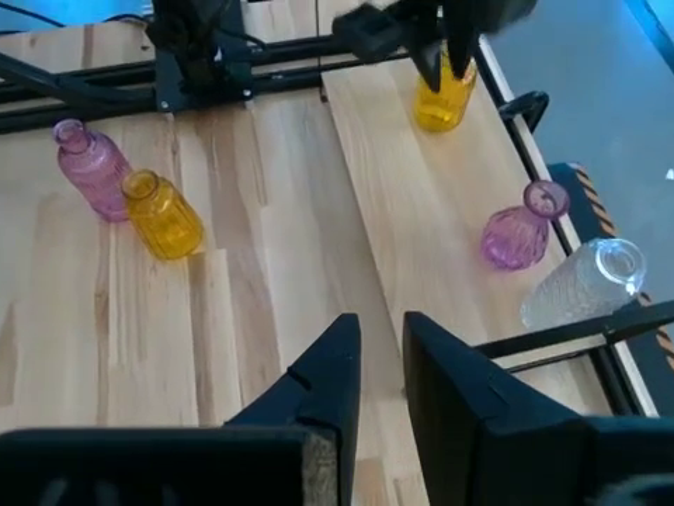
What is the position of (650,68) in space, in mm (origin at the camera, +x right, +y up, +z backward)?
(1265, 745, -1809)

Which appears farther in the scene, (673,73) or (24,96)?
(673,73)

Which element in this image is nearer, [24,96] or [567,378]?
[567,378]

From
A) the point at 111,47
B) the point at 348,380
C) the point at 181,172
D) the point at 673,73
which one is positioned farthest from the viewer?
the point at 673,73

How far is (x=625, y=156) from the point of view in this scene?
5.341ft

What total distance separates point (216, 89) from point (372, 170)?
24.4 cm

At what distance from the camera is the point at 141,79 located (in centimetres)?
62.1

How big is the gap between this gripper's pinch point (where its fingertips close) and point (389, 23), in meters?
0.302

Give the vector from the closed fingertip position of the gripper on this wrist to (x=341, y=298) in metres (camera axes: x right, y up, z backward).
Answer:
(-0.006, -0.032, -0.392)

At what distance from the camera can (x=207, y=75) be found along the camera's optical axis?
1.876 ft

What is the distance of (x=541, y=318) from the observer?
0.409m

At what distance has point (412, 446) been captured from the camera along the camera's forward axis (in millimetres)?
439

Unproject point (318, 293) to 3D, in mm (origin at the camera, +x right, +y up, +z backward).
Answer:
(-21, -44, -504)

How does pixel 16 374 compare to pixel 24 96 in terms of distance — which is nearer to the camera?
pixel 16 374

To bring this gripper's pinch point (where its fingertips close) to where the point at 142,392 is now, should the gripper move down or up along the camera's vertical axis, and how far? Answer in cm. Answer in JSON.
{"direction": "down", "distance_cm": 12.3}

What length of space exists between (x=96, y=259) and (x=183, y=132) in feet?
0.643

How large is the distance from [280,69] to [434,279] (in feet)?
1.231

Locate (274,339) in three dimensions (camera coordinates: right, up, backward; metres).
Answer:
(-0.066, -0.091, -0.482)

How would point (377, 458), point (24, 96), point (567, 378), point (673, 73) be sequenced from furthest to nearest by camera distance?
1. point (673, 73)
2. point (24, 96)
3. point (567, 378)
4. point (377, 458)

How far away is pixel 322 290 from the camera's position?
1.657 ft

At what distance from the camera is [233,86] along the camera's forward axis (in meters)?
0.598

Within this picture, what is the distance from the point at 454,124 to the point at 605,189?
131.1cm

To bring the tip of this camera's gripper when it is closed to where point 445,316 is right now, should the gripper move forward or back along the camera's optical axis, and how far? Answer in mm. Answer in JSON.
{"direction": "forward", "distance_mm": 337}

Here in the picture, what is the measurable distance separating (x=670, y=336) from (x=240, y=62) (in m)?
1.441

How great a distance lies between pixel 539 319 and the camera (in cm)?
41.3

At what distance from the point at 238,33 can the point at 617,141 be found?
157.2 centimetres

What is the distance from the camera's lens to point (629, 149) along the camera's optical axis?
5.390 feet
